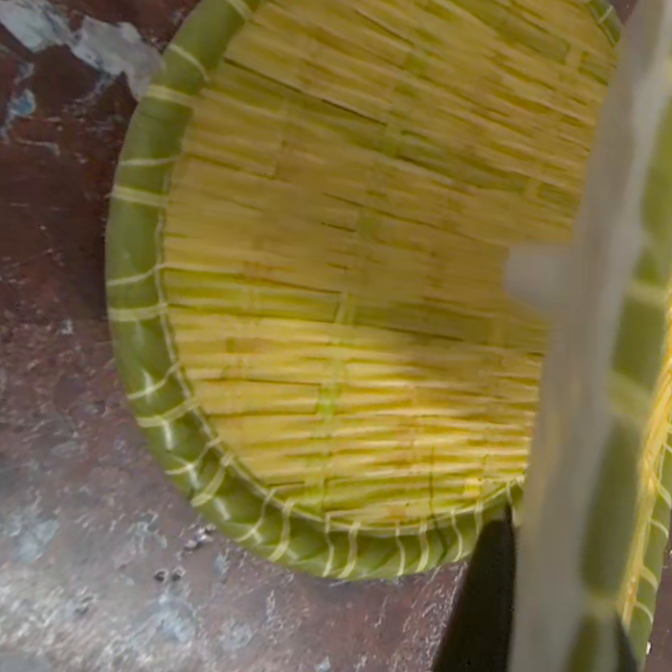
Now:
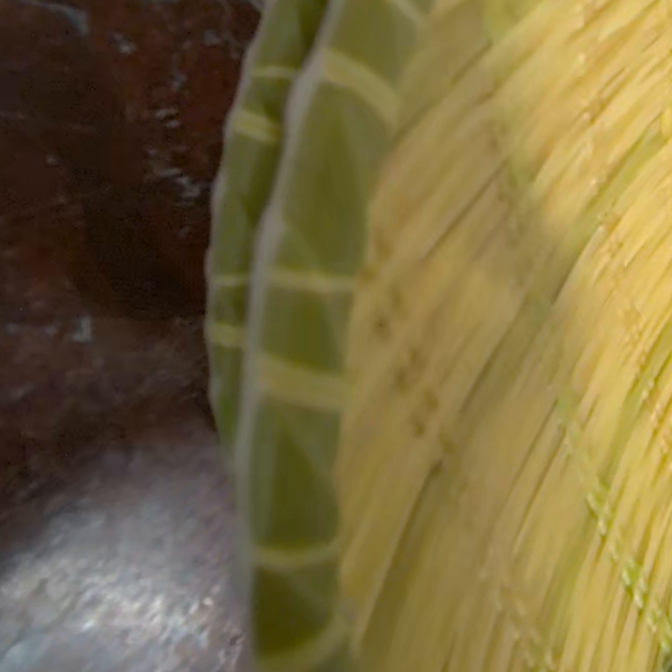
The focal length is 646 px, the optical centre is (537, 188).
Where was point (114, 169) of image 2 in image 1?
[80, 231]
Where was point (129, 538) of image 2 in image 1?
[106, 464]
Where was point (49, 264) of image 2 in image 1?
[45, 288]
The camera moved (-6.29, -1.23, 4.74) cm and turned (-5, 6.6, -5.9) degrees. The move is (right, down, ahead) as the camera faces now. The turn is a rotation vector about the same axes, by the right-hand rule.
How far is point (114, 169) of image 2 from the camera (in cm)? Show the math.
Same point in image 1: (80, 231)
Lens distortion: small
With the camera's turn undone = (80, 231) rotated by (5, -6.6, 5.9) degrees = (-42, 120)
Parallax in x = -42 - 114 = -156 px
Pixels from centre = -42 - 537 = -579 px
Depth = (focal length * move right - pixels from centre * move ahead) / parallax = (646 * (-6.29) - (-579) * 4.74) / (-156) = (-4063.34 - (-2744.46)) / (-156) = -1318.88 / (-156) = 8.5 cm
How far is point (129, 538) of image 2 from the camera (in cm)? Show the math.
Same point in image 1: (106, 464)
Lens distortion: small, but non-square pixels can throw off triangulation
Depth by eye ≈ 9.5 cm
